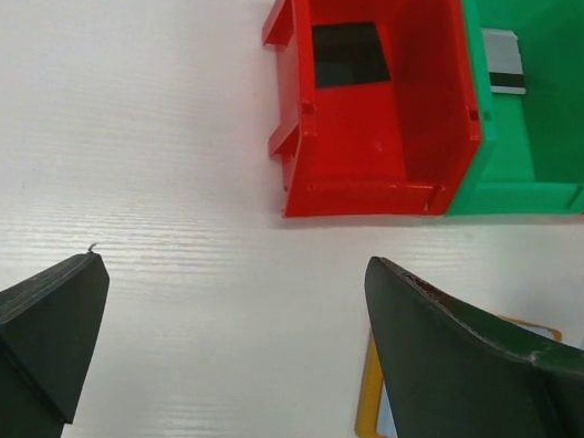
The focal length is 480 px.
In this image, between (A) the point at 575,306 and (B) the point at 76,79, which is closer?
(B) the point at 76,79

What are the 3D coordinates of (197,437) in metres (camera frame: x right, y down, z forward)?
(-0.061, 0.140, 0.305)

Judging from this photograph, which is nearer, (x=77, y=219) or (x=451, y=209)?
(x=77, y=219)

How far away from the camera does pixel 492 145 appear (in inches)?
12.45

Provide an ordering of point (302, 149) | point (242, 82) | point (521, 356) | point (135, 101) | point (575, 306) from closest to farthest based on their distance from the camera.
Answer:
point (521, 356)
point (302, 149)
point (135, 101)
point (242, 82)
point (575, 306)

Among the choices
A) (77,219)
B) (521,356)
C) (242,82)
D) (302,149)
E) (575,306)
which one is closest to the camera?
(521,356)

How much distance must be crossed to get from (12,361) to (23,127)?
0.880ft

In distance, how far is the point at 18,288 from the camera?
105mm

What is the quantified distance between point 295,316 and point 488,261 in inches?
6.50

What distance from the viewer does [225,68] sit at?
0.358 metres

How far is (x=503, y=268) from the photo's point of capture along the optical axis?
1.300 feet

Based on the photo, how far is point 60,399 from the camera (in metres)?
0.110

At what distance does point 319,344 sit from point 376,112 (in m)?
0.186

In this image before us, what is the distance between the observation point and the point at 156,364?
0.305m

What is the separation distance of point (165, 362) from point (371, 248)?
0.168m

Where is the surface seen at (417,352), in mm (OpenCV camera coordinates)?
(26, 28, 105)

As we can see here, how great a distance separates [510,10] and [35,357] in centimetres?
43.3

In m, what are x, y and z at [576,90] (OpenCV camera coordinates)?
(0.215, -0.098, 0.382)

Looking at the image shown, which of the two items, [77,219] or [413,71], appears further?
[413,71]

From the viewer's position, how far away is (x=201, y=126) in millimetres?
344

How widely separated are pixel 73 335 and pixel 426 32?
1.078 ft

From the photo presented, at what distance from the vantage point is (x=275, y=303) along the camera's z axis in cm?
33.6

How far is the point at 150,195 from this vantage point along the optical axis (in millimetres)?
324
